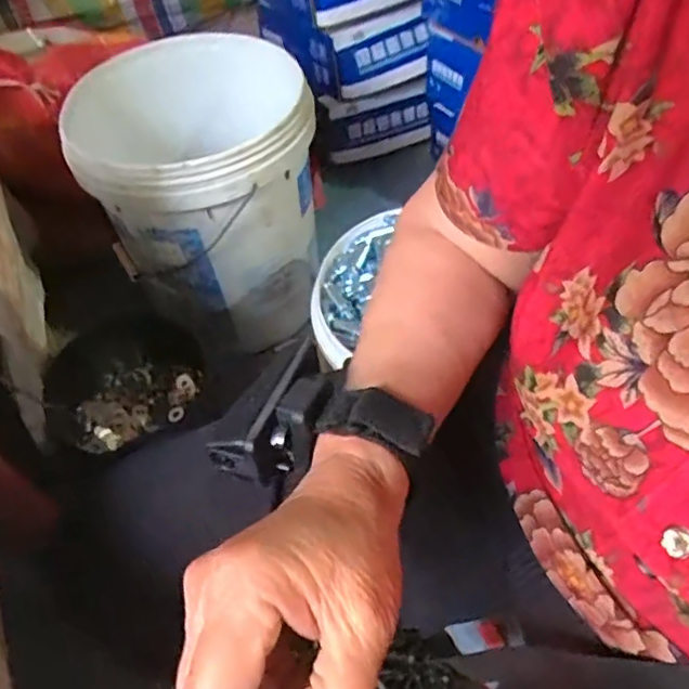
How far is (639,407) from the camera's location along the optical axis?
0.26m

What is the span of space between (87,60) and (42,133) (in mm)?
128

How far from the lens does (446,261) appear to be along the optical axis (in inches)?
13.26

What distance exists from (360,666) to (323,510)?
2.07 inches

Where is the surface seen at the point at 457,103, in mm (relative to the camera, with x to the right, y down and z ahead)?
(199, -423, 1080)

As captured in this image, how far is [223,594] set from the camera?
0.20 metres

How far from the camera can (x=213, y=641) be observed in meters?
0.19

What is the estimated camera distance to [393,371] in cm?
29.5

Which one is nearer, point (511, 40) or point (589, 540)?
point (511, 40)

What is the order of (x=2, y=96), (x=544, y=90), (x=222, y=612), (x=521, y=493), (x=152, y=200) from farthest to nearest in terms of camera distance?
1. (x=2, y=96)
2. (x=152, y=200)
3. (x=521, y=493)
4. (x=544, y=90)
5. (x=222, y=612)

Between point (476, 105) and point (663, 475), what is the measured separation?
18.7cm

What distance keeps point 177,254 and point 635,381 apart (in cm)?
63.3

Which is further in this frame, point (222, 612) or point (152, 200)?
point (152, 200)

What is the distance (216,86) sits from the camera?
0.93 m

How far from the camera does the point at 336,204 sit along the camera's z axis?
116.7 cm

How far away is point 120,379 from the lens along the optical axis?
32.88 inches

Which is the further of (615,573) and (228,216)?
(228,216)

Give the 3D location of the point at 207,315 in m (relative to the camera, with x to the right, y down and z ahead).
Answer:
(-0.198, -0.042, 0.890)

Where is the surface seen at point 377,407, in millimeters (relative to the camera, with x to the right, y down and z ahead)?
(14, 27, 265)

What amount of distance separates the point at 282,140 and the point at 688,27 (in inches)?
21.15

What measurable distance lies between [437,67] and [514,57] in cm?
80.2

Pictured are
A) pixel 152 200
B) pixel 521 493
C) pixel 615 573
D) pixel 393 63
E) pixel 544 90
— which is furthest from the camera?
pixel 393 63

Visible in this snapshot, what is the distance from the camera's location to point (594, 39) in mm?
232
